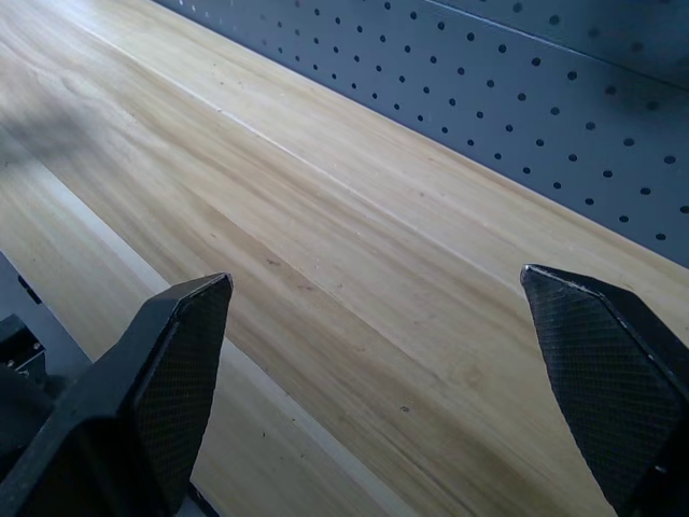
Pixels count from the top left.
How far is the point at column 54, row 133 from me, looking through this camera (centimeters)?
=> 32.3 cm.
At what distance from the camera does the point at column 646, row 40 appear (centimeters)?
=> 22.8 cm.
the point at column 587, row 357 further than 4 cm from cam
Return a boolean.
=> True
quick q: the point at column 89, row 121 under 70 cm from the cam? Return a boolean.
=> True
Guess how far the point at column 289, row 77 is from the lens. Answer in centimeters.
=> 41.4 cm.
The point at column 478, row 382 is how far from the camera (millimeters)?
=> 211 mm.
